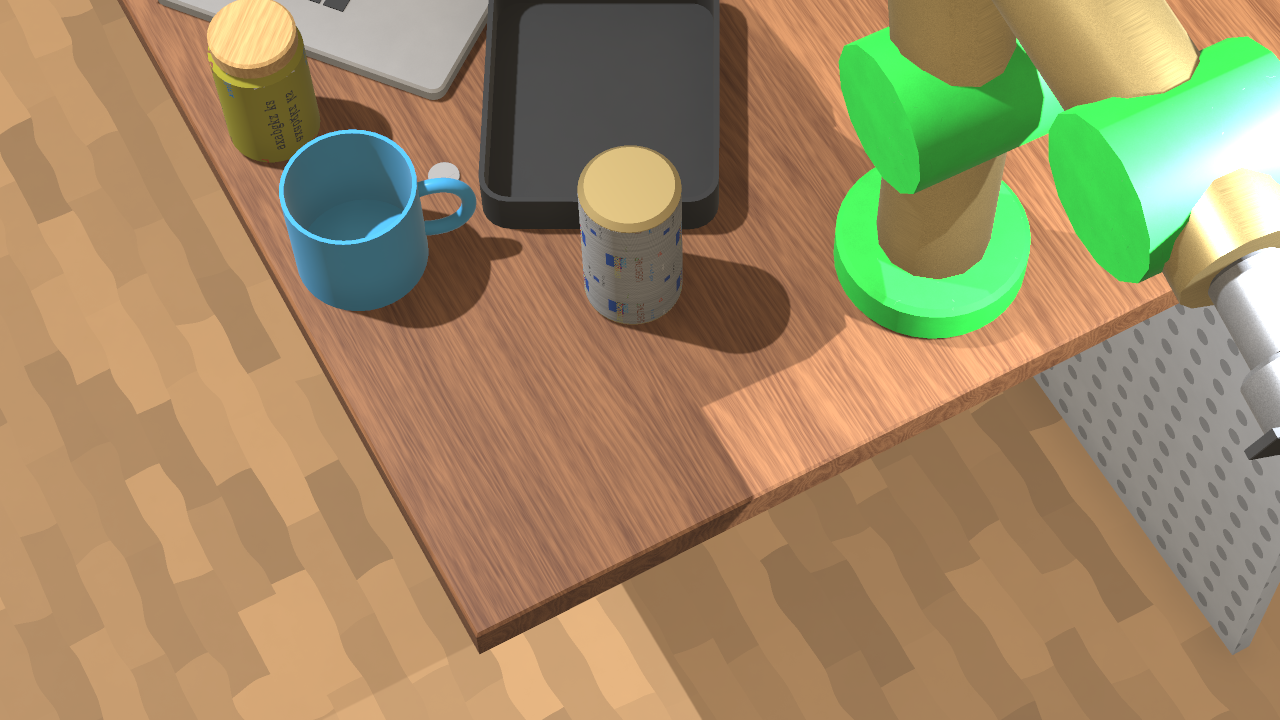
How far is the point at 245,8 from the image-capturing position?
169.2 centimetres

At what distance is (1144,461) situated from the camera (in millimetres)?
2494

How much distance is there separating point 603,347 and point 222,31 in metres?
0.328

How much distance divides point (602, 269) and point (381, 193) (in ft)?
0.613

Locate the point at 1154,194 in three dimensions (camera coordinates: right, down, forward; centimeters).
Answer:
(26.3, -8.5, 129.9)

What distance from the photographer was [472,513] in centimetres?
163.0

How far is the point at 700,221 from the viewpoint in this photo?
1.728 m

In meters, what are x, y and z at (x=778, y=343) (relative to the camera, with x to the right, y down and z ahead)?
(0.092, -0.011, 1.688)

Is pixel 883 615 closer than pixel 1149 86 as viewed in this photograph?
No

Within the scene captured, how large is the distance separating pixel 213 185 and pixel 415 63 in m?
1.059

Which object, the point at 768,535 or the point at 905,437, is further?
the point at 768,535

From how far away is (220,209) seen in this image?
278.9cm

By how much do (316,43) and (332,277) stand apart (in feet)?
0.708

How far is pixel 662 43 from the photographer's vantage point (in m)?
1.808

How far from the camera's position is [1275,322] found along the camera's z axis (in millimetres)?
1295

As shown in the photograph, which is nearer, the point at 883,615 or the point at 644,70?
the point at 644,70

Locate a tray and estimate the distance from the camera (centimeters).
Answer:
(596, 101), 178.4 centimeters

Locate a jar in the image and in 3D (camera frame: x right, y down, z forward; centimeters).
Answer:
[262, 79], at (-25.0, -18.6, 168.4)

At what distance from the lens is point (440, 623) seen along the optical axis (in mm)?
2539
